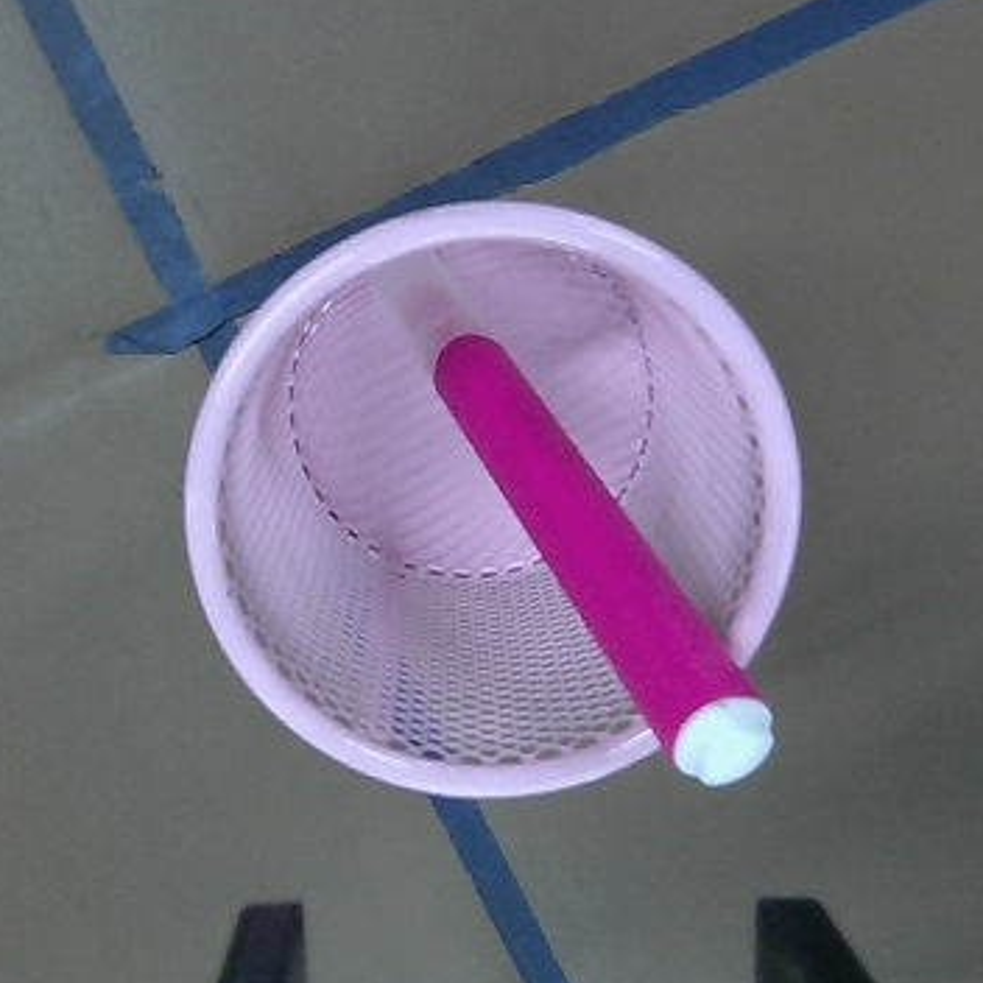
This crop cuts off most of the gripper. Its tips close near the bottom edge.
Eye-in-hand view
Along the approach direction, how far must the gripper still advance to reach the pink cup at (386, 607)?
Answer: 104 millimetres more.
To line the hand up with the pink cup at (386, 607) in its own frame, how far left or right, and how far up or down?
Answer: In the gripper frame, pointing the fingers straight at the pink cup at (386, 607) calls for a shift of 21 millimetres to the left and 25 millimetres up.
